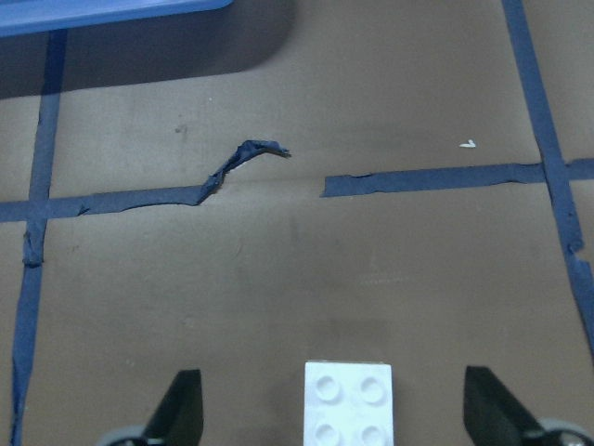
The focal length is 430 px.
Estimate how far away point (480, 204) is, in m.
0.193
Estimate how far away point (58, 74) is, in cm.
22.3
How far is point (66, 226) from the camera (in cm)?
20.1
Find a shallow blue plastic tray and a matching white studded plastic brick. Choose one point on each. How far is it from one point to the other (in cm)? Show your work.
Shallow blue plastic tray: pixel (21, 16), depth ≈ 19.6 cm
Matching white studded plastic brick: pixel (347, 394), depth ≈ 15.6 cm
Difference in the image plane ≈ 21.3 cm
Depth difference = 19.6 − 15.6 = 4.0 cm
Straight-line distance = √(difference in the image plane² + depth difference²) = √(21.3² + 4.0²) = 21.7 cm
